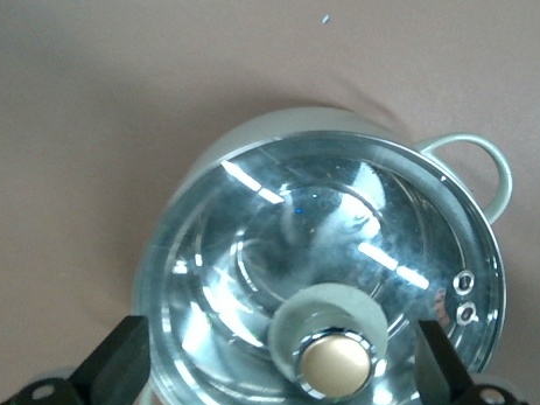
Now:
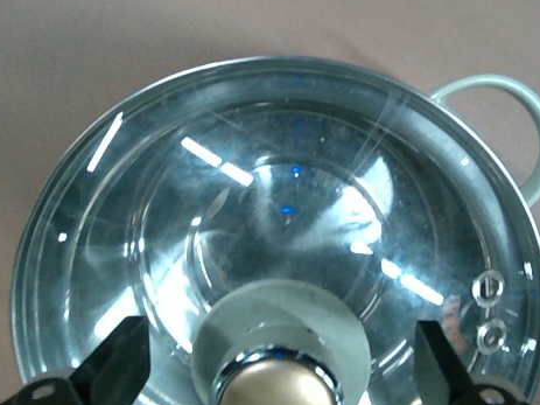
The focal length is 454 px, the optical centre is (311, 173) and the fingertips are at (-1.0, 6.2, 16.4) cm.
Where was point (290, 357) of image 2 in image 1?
[339, 333]
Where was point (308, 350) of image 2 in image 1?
[350, 328]
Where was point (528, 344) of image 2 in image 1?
[492, 314]
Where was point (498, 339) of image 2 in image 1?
[470, 314]
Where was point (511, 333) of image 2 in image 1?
[479, 309]
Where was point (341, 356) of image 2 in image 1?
[370, 330]
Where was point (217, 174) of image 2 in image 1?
[256, 198]
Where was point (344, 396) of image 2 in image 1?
[376, 354]
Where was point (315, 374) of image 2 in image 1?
[356, 342]
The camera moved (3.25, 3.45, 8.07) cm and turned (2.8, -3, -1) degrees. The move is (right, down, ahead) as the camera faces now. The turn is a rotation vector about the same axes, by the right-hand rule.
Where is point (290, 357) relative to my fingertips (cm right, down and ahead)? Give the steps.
Same point in image 1: (339, 333)
Lens distortion: small
Corrected for the turn = (339, 333) rotated by (-2.8, 3, 1) degrees = (361, 360)
Shift in x = 361 - 290 = 71 px
Pixels from centre = 361 - 311 = 50 px
Depth = (focal length · move right - pixels from centre · move ahead) / shift = (454 · 3.25 - 50 · 8.07) / 71 = (1475.5 - 403.5) / 71 = 1072 / 71 = 15.1 cm
Right of the camera = (x - centre x) · depth / focal length = (290 - 311) · 15.1 / 454 = -0.7 cm
Down from the camera = (y - centre y) · depth / focal length = (357 - 173) · 15.1 / 454 = 6.1 cm
Offset = (right, down, depth) - fingertips = (-0.7, 6.1, 15.1) - (-1.0, 6.2, 16.4) = (0.3, -0.1, -1.3) cm
Is that point where the fingertips would close? yes
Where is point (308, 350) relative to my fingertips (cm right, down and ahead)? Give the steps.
Same point in image 1: (350, 328)
Lens distortion: small
Corrected for the turn = (350, 328) rotated by (-2.8, 3, 1) degrees = (372, 355)
Shift in x = 372 - 308 = 64 px
Pixels from centre = 372 - 311 = 61 px
Depth = (focal length · move right - pixels from centre · move ahead) / shift = (454 · 3.25 - 61 · 8.07) / 64 = (1475.5 - 492.27) / 64 = 983.23 / 64 = 15.4 cm
Right of the camera = (x - centre x) · depth / focal length = (308 - 311) · 15.4 / 454 = -0.1 cm
Down from the camera = (y - centre y) · depth / focal length = (350 - 173) · 15.4 / 454 = 6.0 cm
Offset = (right, down, depth) - fingertips = (-0.1, 6.0, 15.4) - (-1.0, 6.2, 16.4) = (0.9, -0.2, -1.0) cm
Is that point where the fingertips would close? yes
